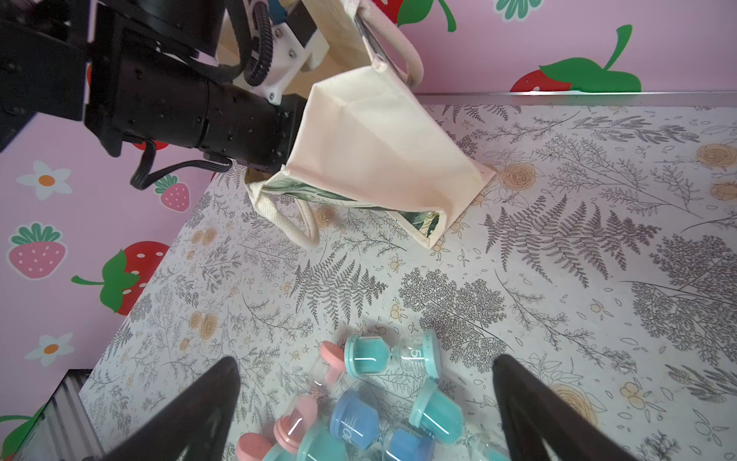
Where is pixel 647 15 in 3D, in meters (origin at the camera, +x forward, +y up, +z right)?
(0.276, 0.210, 0.305)

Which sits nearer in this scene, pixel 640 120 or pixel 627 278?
pixel 627 278

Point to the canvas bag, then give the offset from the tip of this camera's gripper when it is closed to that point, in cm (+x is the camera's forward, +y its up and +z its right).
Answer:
(378, 148), offset (12.0, 11.1, 1.2)

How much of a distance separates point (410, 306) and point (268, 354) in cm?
22.2

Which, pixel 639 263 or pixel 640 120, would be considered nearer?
pixel 639 263

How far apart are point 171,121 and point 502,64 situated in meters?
0.43

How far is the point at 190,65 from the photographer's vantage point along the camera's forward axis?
163 millimetres

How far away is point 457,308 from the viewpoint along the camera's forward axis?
30.3cm

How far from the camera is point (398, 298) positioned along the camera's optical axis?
33.6cm

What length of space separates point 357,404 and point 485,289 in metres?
0.19

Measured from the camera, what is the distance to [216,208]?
58.2cm

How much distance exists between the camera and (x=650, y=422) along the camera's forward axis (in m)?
0.21

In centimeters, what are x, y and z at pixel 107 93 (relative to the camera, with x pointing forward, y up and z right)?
(14.2, 6.8, -14.1)

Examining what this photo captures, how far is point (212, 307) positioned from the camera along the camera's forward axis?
0.46 meters

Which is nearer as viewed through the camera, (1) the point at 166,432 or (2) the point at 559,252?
(1) the point at 166,432

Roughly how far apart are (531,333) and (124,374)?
675 millimetres

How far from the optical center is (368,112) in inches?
7.68

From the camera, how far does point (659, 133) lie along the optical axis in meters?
0.29
